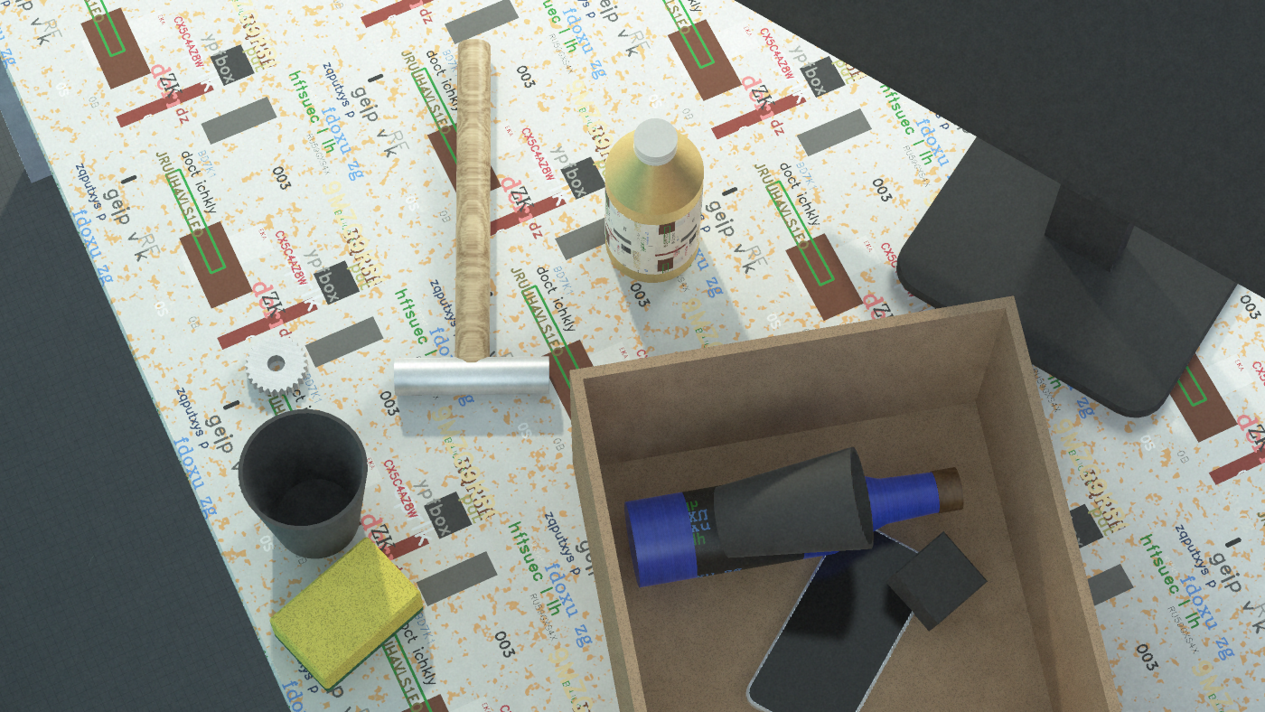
How long would a straight line from pixel <263, 152> to the gear at <282, 377> be in m? Answer in a sentence. distance from pixel <263, 152> to the gear at <282, 377> is roughly 0.19 meters
Say the depth of pixel <1119, 324>. Use m. Answer in a sentence. Looking through the camera, pixel <1119, 324> is about 2.06 meters away.
i need the depth for the sponge at <347, 613>
Use m. Answer in a sentence. The camera sees the sponge at <347, 613> at a depth of 1.95 meters.
Estimate, in the real 3D scene, the distance from pixel <98, 216> to the cup at <797, 509>. Use m. Answer in a sentence. The estimated distance from the cup at <797, 509> to pixel <98, 216> is 0.59 meters.
What is the Euclidean distance between pixel <1119, 324> and pixel <249, 648> in m? Tell me briefly. Straight-line distance, pixel <1119, 324> to pixel <249, 648>: 1.17 meters.
